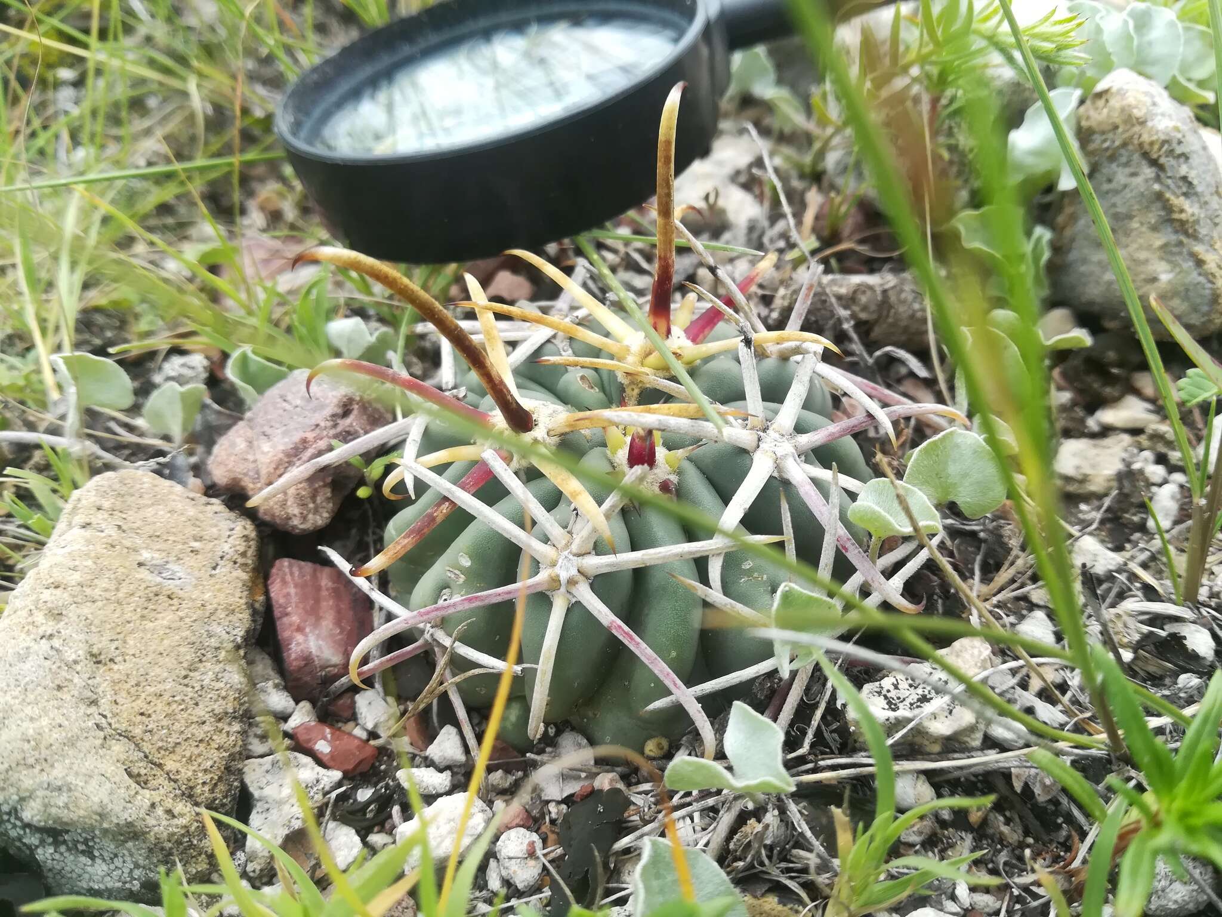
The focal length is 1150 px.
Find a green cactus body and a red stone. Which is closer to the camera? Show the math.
Green cactus body: at (635, 592), depth: about 12.9 cm
Red stone: at (292, 446), depth: about 16.1 cm
Depths: 12.9 < 16.1
Closer to the camera: green cactus body
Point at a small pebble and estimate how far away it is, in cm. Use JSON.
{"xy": [445, 827], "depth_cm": 13.2}
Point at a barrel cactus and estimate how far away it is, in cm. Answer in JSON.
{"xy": [591, 528], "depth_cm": 12.2}
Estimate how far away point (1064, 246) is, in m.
0.18
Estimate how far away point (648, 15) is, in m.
0.19
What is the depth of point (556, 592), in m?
0.12
